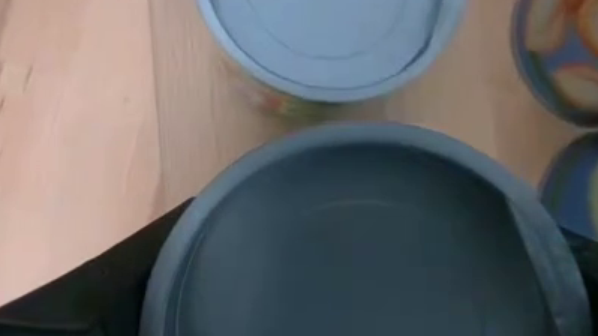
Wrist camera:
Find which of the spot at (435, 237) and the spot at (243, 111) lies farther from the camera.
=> the spot at (243, 111)
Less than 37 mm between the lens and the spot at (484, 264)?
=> no
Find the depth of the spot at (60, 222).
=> 295 mm
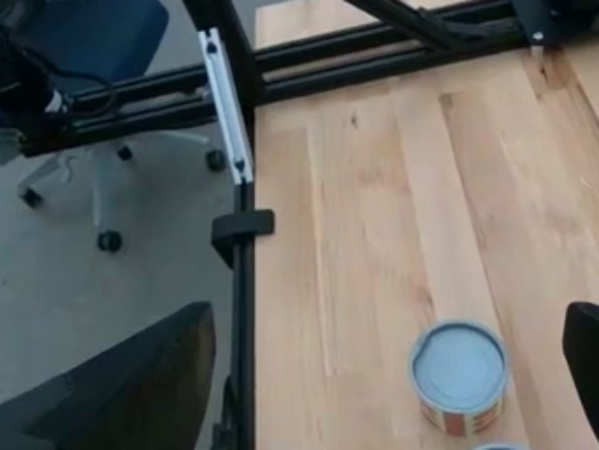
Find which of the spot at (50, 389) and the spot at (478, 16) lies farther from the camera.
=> the spot at (478, 16)
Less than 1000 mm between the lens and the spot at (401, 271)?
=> yes
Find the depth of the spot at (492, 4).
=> 612 mm
